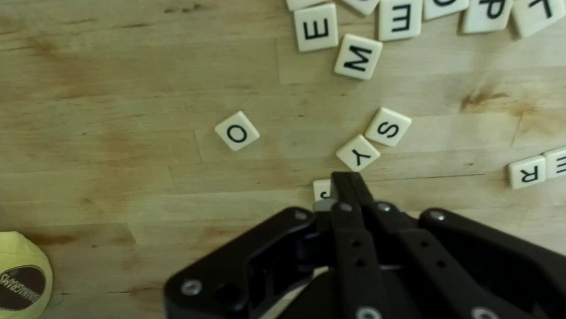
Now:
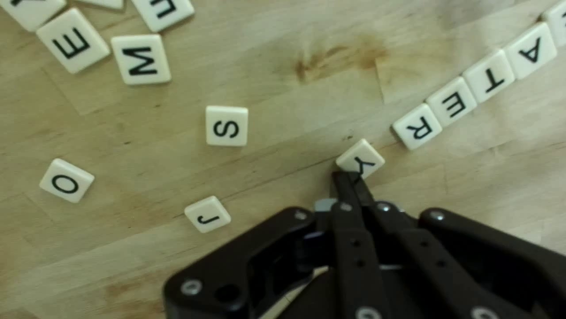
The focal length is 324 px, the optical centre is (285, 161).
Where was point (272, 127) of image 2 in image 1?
[418, 138]
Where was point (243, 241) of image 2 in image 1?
on the gripper
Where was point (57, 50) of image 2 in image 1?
[302, 30]
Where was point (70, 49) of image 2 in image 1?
[312, 33]
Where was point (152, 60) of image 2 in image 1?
[366, 60]
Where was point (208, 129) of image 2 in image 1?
[374, 125]
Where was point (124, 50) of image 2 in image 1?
[351, 46]
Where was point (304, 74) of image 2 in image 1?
[466, 106]
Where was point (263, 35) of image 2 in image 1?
[454, 67]
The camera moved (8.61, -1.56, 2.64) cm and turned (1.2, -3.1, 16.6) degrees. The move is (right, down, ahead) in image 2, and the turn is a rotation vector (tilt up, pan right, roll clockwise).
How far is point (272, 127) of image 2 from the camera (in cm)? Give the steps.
Match in image 1: (418, 138)
Lens distortion: small
Without the rotation = (418, 138) rotated by (-1.2, 3.1, -16.6) degrees = (427, 104)
Shift in x = 427 − 272 = 155 px
Pixels from centre = 427 − 285 = 142 px
Depth = (focal length × move right − pixels from centre × move ahead) ÷ shift = (324 × 8.61 − 142 × 2.64) ÷ 155 = (2789.64 − 374.88) ÷ 155 = 2414.76 ÷ 155 = 15.6 cm
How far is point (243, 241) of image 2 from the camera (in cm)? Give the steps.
Match in image 1: it moves with the camera, so can't triangulate
Depth by eye ≈ 10.5 cm
